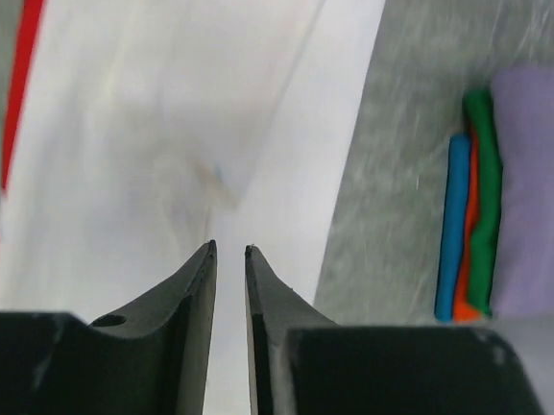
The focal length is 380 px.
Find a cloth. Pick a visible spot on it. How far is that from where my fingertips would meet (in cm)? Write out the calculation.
Where the fingertips would meet: at (230, 252), depth ≈ 14.9 cm
Cloth: at (522, 90), depth ≈ 33.0 cm
Ahead = object depth - fingertip depth = 33.0 - 14.9 = 18.1 cm
Right of the fingertips ≈ 25.3 cm
Down from the fingertips ≈ -12.2 cm
Straight-line distance = √(ahead² + right² + down²) = √(18.1² + 25.3² + (-12.2)²) = 33.4 cm
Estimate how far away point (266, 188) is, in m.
0.285
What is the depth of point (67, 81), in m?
0.202
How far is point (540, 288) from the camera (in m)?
0.357
